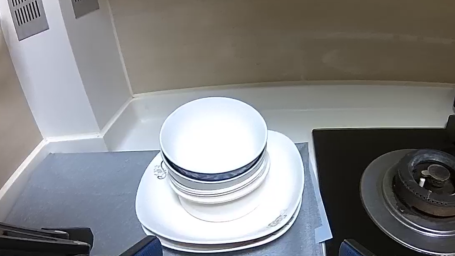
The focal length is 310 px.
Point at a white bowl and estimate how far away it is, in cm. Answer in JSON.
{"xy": [215, 134], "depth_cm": 35.1}
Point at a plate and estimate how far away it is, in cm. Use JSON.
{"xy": [160, 211], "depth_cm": 37.1}
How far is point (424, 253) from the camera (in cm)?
30.8
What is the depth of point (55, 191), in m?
0.469
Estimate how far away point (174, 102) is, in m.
0.610
